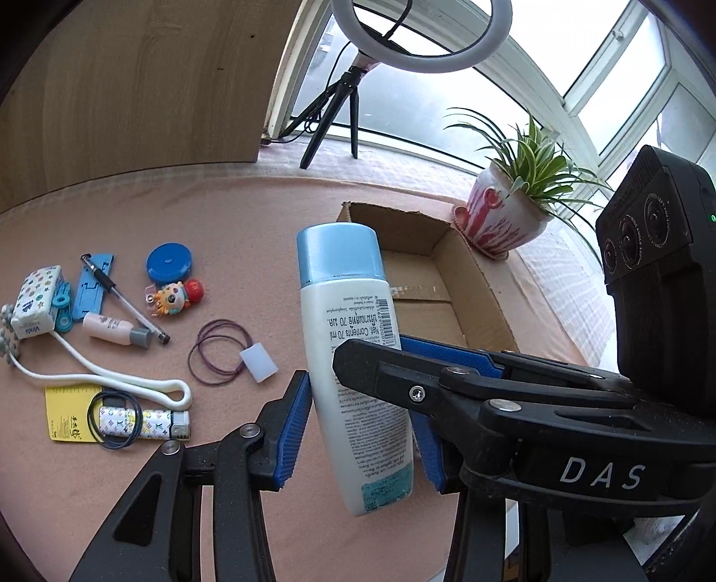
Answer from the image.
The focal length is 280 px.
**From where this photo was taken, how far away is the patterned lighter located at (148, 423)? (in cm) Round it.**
Approximately 15 cm.

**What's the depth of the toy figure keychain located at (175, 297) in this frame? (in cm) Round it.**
Approximately 20 cm.

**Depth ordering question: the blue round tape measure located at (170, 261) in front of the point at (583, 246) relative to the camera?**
Yes.

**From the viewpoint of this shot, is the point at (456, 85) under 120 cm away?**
Yes.

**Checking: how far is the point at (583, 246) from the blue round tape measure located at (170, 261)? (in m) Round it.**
Approximately 1.76 m.

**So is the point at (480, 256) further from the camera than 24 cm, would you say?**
Yes.

